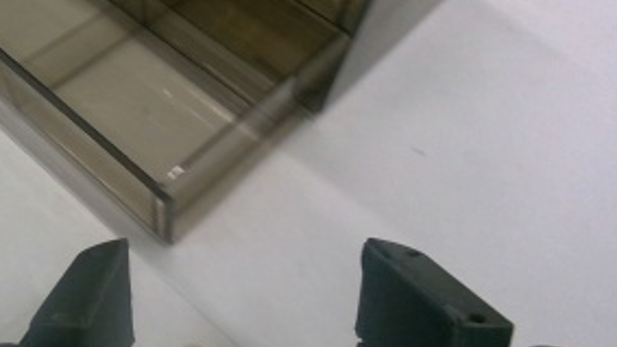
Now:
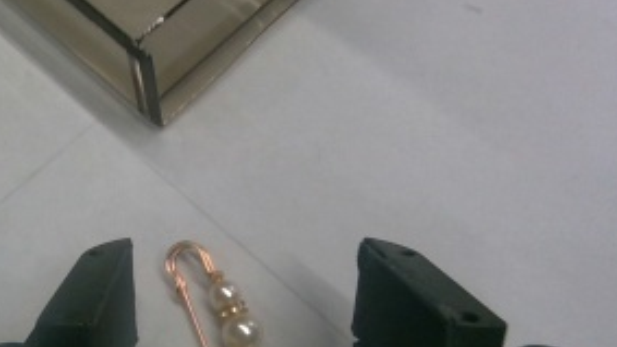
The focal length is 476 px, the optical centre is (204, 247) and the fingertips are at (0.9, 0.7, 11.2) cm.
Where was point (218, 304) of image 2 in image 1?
out of view
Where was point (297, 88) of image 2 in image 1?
[284, 213]
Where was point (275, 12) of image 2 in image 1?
[267, 147]
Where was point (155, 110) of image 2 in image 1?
[169, 230]
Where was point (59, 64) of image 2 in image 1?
[86, 189]
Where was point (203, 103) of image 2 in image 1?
[205, 225]
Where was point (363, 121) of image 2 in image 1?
[337, 241]
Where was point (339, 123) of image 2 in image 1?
[317, 243]
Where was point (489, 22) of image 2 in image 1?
[433, 162]
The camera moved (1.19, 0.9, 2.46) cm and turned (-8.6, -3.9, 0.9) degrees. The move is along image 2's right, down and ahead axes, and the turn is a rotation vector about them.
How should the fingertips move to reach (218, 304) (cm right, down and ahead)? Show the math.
In image 1: out of view, so can't triangulate
Estimated depth ≈ 11.5 cm
Right of the camera = (x - centre x) * depth / focal length = (218 - 204) * 11.5 / 476 = 0.3 cm
Down from the camera = (y - centre y) * depth / focal length = (304 - 247) * 11.5 / 476 = 1.4 cm
Offset = (right, down, depth) - fingertips = (0.3, 1.4, 11.5) - (0.9, 0.7, 11.2) = (-0.6, 0.7, 0.3) cm
Is that point where the fingertips would close? yes
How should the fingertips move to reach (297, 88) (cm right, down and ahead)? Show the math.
In image 1: (284, 213)
Lens distortion: small
Corrected for the turn = (284, 213) rotated by (8.6, 3.9, -0.9) degrees = (319, 137)
Shift in y = 137 - 88 = 49 px
Pixels from centre = 137 - 247 = -110 px
Depth = (focal length * move down - pixels from centre * move ahead) / shift = (476 * 0.9 - (-110) * 2.46) / 49 = (428.4 - (-270.6)) / 49 = 699 / 49 = 14.3 cm
Right of the camera = (x - centre x) * depth / focal length = (297 - 204) * 14.3 / 476 = 2.8 cm
Down from the camera = (y - centre y) * depth / focal length = (88 - 247) * 14.3 / 476 = -4.8 cm
Offset = (right, down, depth) - fingertips = (2.8, -4.8, 14.3) - (0.9, 0.7, 11.2) = (1.9, -5.5, 3.1) cm
Is that point where the fingertips would close? no
